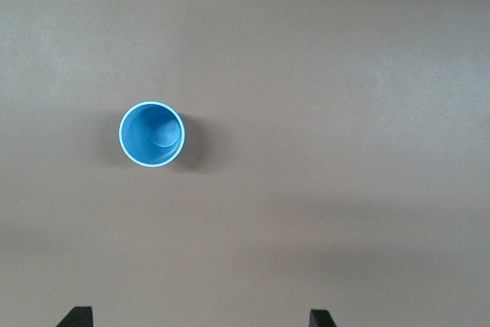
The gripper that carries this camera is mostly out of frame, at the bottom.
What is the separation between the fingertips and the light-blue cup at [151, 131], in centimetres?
41.7

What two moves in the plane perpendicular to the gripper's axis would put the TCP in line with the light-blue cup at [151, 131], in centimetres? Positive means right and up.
[-9.9, 9.1]

